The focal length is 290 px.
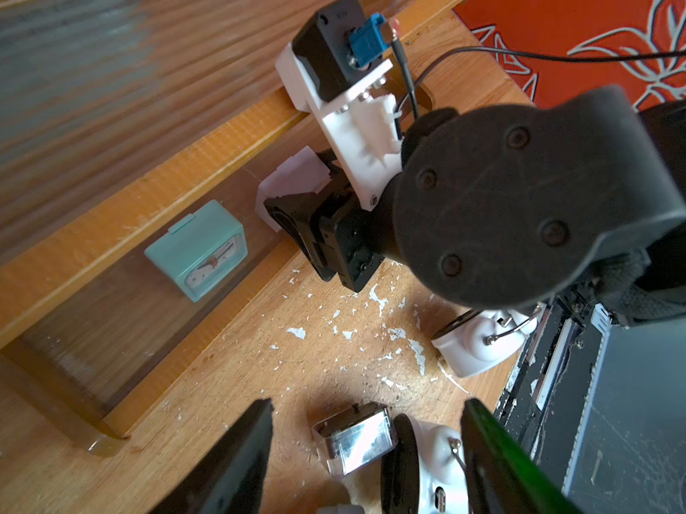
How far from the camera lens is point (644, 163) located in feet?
0.213

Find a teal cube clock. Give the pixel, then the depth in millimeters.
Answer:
(200, 249), 212 millimeters

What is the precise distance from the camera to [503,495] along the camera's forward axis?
62mm

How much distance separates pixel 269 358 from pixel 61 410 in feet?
0.442

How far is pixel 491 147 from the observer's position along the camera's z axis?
8.1 cm

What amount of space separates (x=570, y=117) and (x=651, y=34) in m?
0.689

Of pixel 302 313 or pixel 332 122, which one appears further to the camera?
pixel 302 313

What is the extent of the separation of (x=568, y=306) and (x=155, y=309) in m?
0.522

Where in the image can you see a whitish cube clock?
[290,178]

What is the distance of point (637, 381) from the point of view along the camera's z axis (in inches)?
16.42

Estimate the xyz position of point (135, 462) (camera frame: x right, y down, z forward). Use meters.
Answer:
(-0.154, 0.144, 0.232)

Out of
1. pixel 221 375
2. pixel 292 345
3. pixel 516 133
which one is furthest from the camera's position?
pixel 292 345

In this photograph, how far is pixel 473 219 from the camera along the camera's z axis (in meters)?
0.084

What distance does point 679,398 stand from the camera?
43.4 cm

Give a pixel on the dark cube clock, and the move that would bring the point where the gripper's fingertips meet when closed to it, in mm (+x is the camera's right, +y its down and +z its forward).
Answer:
[355,437], offset (3, 83, 130)

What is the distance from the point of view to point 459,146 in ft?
0.280

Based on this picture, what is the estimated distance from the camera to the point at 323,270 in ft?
0.713

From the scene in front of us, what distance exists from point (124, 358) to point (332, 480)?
0.201 metres

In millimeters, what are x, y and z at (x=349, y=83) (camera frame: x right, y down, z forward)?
(4, -79, 137)

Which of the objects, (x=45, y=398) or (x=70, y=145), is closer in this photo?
(x=45, y=398)
